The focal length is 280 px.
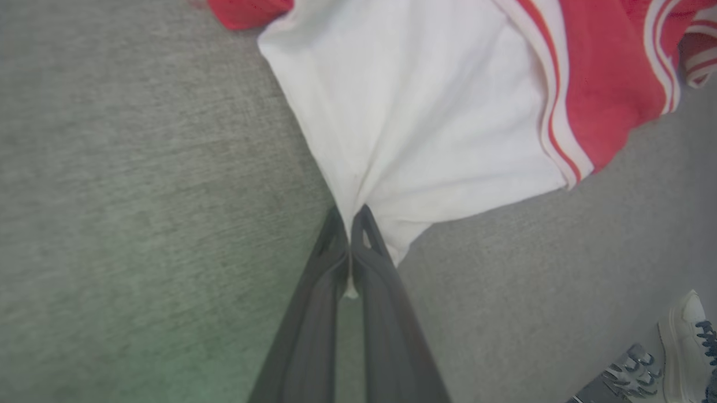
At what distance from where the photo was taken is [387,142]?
0.099 meters

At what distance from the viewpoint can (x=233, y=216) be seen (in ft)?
0.299

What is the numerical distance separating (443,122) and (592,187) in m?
0.087

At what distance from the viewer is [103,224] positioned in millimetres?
82

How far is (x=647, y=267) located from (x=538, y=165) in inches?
3.70

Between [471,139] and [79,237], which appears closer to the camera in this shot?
[79,237]

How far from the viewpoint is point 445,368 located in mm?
113

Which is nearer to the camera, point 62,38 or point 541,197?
point 62,38

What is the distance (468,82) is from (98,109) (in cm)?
12.7

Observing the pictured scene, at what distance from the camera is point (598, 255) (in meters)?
0.134

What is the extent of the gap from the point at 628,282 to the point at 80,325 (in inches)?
9.05

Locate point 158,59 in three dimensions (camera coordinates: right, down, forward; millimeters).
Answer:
(-64, -45, 87)

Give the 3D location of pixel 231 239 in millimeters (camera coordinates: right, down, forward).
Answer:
(-40, 12, 91)

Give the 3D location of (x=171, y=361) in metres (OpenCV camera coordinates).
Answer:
(-0.057, 0.049, 0.087)

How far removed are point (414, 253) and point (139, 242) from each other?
0.295 ft

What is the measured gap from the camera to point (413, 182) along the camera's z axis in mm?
107

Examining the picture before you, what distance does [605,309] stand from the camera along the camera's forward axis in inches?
5.42

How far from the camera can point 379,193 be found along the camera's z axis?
10.3 centimetres

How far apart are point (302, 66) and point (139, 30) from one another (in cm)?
5.3

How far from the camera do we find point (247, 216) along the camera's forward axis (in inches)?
3.63

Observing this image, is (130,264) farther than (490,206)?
No
